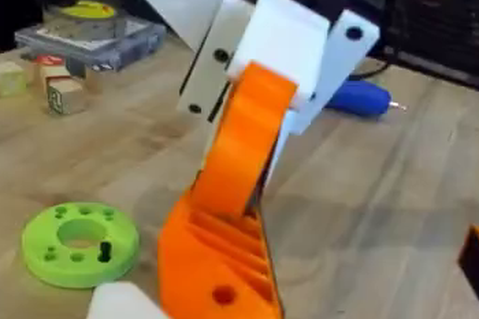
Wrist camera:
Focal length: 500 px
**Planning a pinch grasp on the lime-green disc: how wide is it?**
0.086 m

